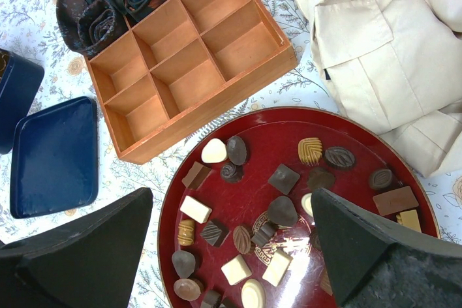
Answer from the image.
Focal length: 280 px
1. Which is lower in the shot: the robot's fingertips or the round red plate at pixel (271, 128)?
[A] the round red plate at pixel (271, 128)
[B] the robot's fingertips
B
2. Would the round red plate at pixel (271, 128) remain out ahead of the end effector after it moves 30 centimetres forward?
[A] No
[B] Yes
A
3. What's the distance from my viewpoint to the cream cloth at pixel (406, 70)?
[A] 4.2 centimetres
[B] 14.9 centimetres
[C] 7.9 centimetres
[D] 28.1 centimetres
D
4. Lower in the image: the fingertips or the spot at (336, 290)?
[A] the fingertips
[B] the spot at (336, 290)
B
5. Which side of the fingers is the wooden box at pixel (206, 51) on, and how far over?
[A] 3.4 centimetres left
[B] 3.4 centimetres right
A
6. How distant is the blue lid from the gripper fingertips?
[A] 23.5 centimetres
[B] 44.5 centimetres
B
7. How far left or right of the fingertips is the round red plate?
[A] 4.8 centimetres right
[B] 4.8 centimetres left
A
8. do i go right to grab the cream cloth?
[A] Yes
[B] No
A
